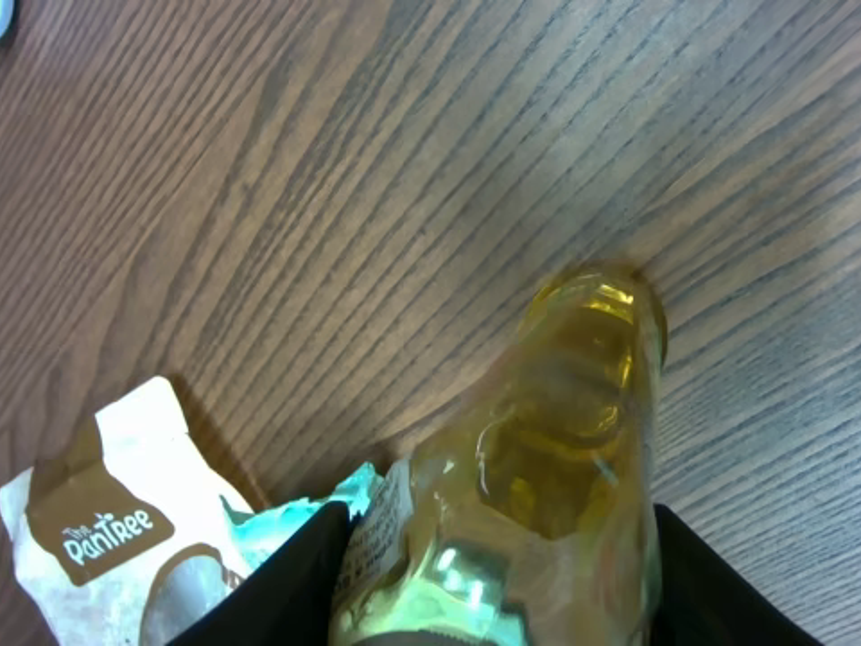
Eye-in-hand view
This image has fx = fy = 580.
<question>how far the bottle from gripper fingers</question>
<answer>26mm</answer>
